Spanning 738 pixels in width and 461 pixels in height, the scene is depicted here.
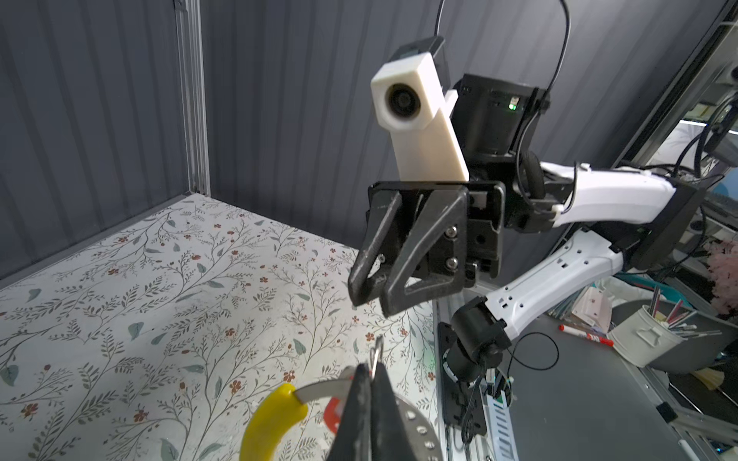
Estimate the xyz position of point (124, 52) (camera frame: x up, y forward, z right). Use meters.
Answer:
(0.322, 0.499, -0.473)

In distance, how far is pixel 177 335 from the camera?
1.356 ft

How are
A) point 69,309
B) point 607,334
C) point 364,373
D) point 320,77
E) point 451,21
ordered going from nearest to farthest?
point 364,373 → point 69,309 → point 451,21 → point 320,77 → point 607,334

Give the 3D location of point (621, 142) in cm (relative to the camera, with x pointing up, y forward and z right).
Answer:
(17.6, 55.2, 54.0)

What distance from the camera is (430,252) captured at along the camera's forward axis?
0.175m

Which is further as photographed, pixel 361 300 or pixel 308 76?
pixel 308 76

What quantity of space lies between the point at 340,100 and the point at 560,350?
767mm

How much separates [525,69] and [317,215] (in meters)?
0.589

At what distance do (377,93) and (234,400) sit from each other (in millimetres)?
417

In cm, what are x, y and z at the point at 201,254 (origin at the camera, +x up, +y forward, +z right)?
(-4.8, 56.3, -36.5)

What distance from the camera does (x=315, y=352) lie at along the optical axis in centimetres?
45.4

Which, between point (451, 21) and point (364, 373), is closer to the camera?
point (364, 373)

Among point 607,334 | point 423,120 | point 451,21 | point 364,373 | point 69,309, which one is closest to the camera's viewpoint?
point 364,373

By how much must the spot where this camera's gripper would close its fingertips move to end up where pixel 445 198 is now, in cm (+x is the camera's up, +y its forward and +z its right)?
(7.0, 6.9, 4.9)

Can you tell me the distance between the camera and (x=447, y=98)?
157mm

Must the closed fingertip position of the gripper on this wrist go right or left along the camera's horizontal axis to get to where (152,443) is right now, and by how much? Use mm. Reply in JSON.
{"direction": "left", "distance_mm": 257}

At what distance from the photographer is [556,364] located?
581 millimetres

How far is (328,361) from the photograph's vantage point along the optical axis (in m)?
0.447

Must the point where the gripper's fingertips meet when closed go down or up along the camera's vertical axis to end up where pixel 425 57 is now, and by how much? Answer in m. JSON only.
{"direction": "up", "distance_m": 0.134}

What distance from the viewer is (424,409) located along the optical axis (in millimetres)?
425

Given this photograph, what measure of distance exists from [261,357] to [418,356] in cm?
28.6

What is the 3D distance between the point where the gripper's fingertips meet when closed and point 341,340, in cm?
41.9

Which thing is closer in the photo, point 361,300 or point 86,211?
point 361,300

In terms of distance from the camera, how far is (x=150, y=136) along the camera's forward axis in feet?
1.977

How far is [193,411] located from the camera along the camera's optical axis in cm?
34.3

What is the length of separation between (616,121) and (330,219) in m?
0.691

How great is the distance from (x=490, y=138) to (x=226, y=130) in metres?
0.711
